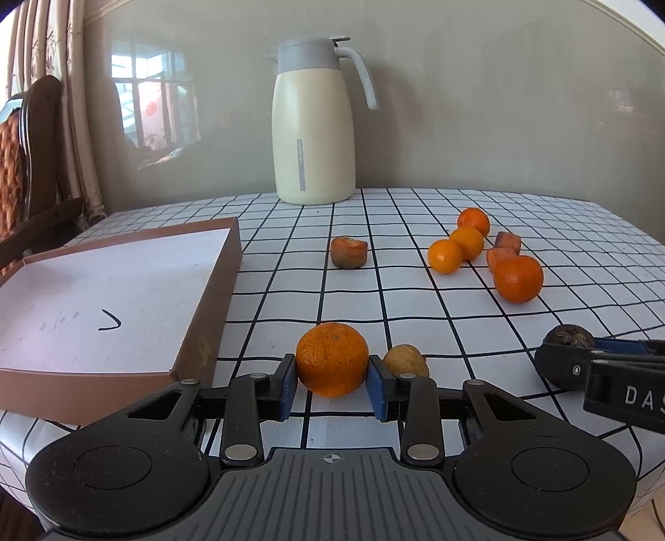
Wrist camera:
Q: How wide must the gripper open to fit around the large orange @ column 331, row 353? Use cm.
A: 3.3
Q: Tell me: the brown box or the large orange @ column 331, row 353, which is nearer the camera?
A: large orange
